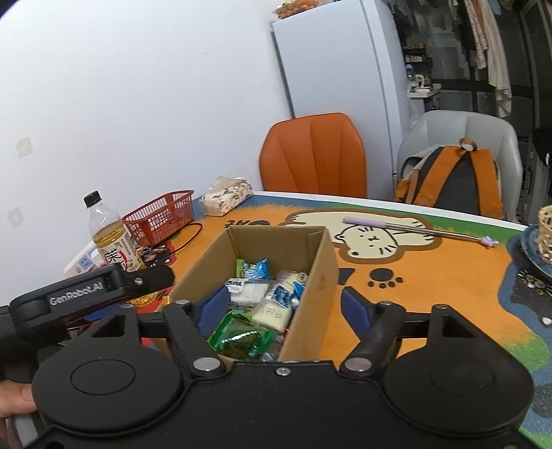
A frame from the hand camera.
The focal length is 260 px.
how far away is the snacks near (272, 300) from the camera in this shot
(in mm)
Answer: It's roughly 297 millimetres from the lens.
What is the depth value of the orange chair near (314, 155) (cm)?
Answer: Roughly 114.8 centimetres from the viewpoint.
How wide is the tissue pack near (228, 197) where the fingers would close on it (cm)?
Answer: That'd be about 9.2 centimetres.
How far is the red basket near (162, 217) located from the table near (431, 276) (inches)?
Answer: Straight line: 24.5 inches.
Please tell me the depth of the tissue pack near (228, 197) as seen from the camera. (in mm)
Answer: I'd estimate 704 millimetres.
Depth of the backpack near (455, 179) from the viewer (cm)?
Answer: 63.1 centimetres.
